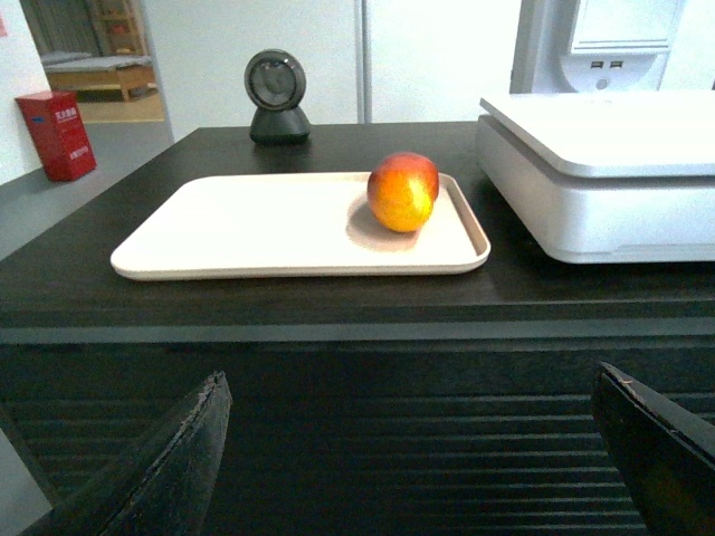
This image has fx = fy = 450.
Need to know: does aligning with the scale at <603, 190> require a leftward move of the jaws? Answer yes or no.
No.

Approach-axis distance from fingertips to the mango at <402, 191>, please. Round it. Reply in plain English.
The approach depth from the fingertips to the mango at <402, 191> is about 29 centimeters.

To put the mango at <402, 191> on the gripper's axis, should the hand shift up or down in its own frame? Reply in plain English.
For pointing at the mango at <402, 191>, the required vertical shift in the gripper's own frame is down.

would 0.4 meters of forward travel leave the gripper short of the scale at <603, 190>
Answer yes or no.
No.

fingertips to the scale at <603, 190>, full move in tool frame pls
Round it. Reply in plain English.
Using the gripper's own axes, the move from the fingertips to the scale at <603, 190> is 15 centimeters to the right, 3 centimeters down and 21 centimeters forward.

